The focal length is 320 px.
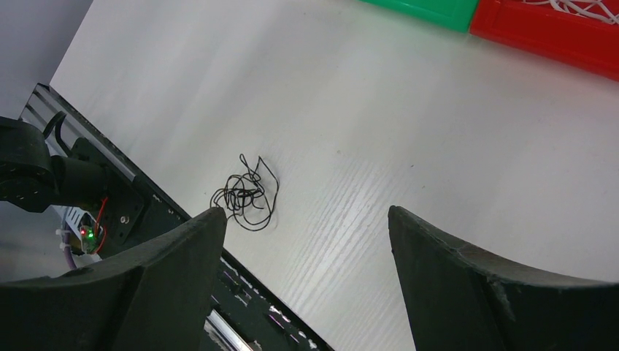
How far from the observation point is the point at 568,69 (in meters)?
0.239

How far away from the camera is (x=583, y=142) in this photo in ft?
0.744

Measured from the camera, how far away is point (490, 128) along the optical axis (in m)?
0.254

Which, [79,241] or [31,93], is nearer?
[79,241]

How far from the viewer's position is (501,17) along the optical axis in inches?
9.03

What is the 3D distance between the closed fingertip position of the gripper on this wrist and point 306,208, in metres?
0.161

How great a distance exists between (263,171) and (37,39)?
1.784ft

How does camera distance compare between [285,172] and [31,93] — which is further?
[31,93]

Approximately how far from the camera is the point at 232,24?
40.0 centimetres

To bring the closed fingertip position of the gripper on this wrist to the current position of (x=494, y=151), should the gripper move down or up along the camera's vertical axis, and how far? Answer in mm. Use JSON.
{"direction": "up", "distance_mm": 37}

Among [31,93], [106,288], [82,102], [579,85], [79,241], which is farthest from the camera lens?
[31,93]

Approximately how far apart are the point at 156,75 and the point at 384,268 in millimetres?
397

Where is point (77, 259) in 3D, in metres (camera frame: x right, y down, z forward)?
(-0.321, 0.116, 0.435)

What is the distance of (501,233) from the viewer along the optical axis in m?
0.238

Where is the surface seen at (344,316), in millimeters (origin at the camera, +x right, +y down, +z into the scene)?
(32, 123, 275)

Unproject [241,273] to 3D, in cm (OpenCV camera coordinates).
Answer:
(-6.9, 10.1, 33.1)

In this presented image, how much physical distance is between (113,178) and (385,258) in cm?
37.1

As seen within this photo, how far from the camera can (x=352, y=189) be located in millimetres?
294

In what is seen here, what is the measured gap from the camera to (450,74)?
0.904ft

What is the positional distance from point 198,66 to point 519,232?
15.54 inches

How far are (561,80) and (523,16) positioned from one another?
0.060 meters

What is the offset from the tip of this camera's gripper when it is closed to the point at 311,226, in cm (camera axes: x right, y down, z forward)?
(0.5, 3.1, 15.4)

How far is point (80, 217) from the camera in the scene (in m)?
0.456

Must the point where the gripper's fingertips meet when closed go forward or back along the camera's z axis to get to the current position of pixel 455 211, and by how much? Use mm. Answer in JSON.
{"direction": "forward", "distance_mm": 104}

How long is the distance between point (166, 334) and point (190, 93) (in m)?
0.372

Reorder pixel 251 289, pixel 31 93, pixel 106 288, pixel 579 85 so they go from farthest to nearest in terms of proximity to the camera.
1. pixel 31 93
2. pixel 251 289
3. pixel 579 85
4. pixel 106 288

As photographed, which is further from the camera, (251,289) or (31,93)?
(31,93)
